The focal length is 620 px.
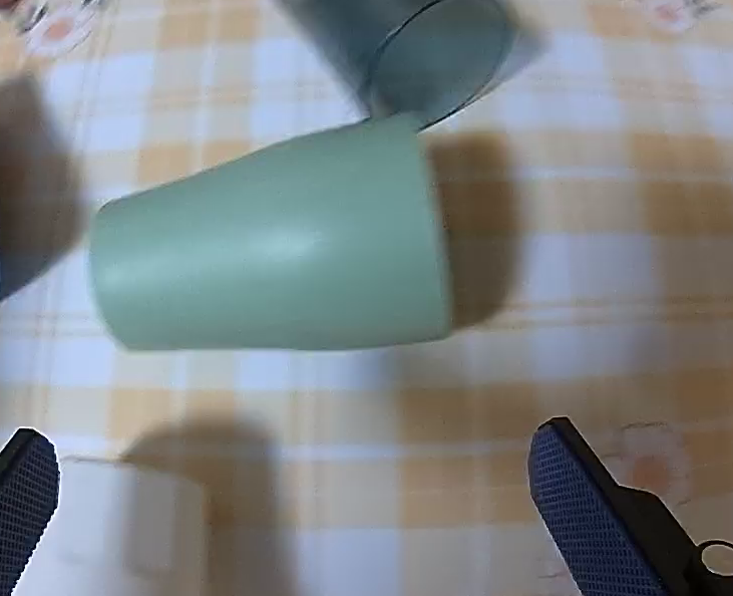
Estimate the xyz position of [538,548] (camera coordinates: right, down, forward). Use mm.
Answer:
(61, 86, 196)

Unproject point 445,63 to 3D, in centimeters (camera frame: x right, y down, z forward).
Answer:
(3.2, -8.8, 22.2)

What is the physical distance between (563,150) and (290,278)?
0.461ft

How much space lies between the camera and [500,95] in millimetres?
254

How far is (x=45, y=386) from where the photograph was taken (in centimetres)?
21.6

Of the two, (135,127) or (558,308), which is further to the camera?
(135,127)

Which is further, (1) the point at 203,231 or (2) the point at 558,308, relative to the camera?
(2) the point at 558,308

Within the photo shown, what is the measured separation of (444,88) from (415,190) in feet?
0.321

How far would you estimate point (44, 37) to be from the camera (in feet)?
0.900

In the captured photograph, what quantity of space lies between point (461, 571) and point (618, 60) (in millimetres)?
229

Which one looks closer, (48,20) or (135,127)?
(135,127)

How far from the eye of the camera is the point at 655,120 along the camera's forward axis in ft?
0.821

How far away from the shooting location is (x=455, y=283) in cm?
22.7

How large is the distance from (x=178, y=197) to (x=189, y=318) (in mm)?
37

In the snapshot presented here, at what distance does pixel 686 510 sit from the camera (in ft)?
0.651

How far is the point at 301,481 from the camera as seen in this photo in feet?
0.675

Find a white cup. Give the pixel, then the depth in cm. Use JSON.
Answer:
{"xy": [123, 583], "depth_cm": 14.4}

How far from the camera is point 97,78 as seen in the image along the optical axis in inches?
10.34

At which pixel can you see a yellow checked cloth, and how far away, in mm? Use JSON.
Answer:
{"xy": [650, 167], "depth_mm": 243}
